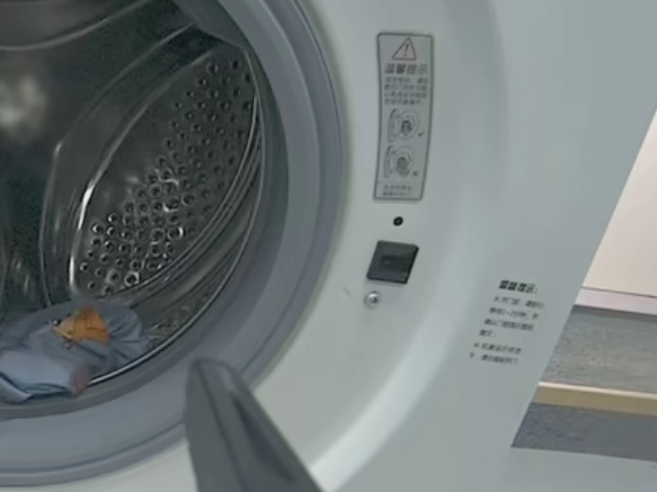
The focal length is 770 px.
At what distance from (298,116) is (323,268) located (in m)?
0.09

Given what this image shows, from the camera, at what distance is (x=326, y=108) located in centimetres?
40.4

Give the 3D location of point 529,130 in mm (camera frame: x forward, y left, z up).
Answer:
(425, -90, 54)

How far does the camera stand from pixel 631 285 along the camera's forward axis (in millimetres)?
1707

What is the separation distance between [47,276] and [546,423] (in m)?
0.92

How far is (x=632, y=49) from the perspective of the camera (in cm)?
42.6

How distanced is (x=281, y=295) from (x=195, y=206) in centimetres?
36.6

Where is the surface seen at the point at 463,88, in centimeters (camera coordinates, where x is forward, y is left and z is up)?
(41.7, -6.0, 7.4)

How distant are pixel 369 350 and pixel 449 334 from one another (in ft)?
0.14

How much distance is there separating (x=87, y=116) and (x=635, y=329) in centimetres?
117.0

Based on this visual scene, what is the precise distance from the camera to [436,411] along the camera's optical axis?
1.550 ft

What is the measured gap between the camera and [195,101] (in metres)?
0.73

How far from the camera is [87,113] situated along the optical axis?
2.289 ft

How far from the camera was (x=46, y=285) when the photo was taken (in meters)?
0.73

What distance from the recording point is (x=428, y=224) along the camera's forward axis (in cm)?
44.8

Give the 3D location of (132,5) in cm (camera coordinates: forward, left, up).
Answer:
(67.4, 16.5, 21.1)

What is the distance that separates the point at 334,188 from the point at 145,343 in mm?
180

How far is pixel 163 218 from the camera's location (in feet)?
2.50
